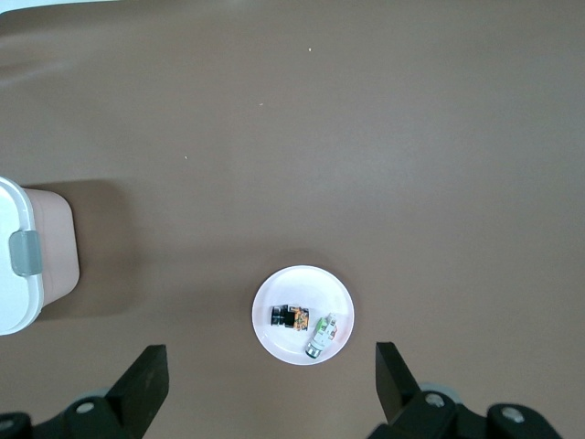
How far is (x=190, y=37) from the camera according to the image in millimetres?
634

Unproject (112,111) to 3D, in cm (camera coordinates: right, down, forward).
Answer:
(-33.5, -20.3, 64.8)

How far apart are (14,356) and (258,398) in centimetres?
48.4

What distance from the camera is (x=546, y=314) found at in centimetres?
64.3

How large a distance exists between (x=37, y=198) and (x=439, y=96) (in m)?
0.702

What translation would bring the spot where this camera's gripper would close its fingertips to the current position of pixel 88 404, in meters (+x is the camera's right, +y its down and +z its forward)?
(-0.051, -0.005, -0.059)

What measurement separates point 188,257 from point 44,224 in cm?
23.5

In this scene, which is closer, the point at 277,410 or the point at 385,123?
the point at 385,123

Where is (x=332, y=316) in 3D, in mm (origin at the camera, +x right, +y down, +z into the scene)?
(69, 175, 646)

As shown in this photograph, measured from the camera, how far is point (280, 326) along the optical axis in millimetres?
655

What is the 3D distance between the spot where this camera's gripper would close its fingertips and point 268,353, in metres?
0.540

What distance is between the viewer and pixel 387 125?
632 mm

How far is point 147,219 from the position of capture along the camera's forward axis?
659 millimetres

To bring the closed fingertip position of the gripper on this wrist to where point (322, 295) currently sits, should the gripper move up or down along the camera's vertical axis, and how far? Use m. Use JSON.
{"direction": "down", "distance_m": 0.078}

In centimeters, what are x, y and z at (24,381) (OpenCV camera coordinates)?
(-53.0, 31.5, 68.8)

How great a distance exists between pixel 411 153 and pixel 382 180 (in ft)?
0.234

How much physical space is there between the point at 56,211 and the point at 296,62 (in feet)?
1.617

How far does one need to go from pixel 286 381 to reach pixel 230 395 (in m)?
0.111

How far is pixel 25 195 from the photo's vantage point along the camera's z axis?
519 mm

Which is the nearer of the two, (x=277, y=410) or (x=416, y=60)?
(x=416, y=60)

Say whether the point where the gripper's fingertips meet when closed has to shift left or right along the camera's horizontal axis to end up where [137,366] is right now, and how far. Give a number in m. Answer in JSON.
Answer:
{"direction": "left", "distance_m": 0.047}

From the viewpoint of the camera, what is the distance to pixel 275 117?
638 millimetres

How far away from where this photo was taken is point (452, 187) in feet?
2.084

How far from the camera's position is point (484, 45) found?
0.617 metres
